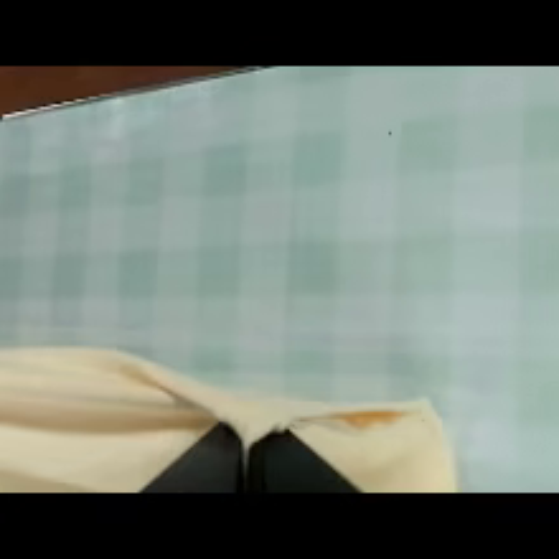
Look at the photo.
the spot at pixel (334, 153) distance to camera: 43.5 centimetres
the spot at pixel (54, 293) camera distance: 51.7 centimetres
sensor-to-spot at pixel (433, 293) distance: 39.3 centimetres
range to the spot at pixel (425, 440): 37.8 centimetres
depth of the spot at pixel (481, 377): 37.3 centimetres
the spot at pixel (379, 123) observed depth: 42.6 centimetres
